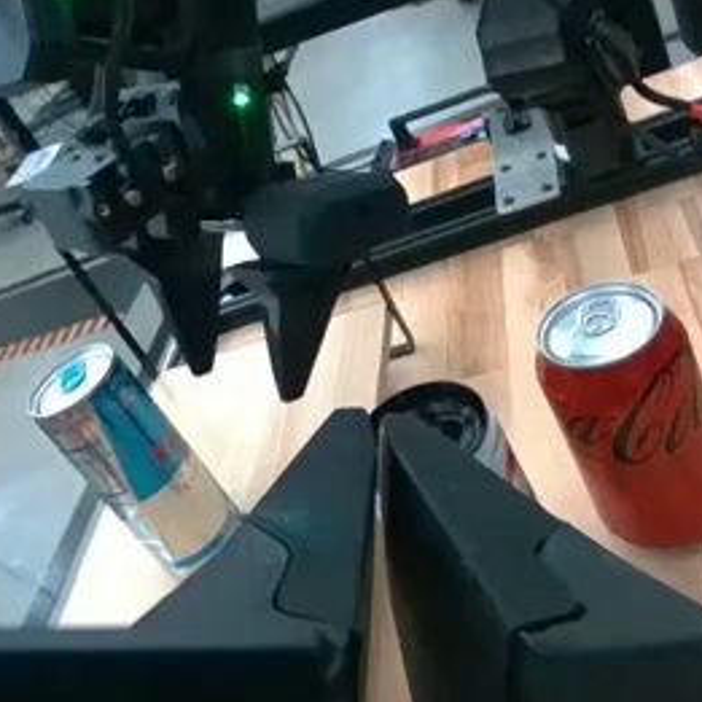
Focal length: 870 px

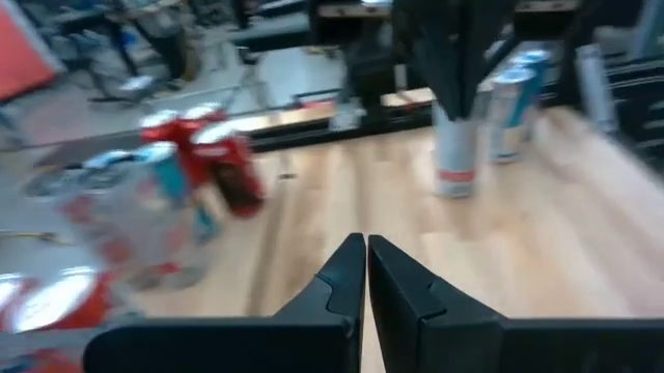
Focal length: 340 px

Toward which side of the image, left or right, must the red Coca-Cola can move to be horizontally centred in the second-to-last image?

left

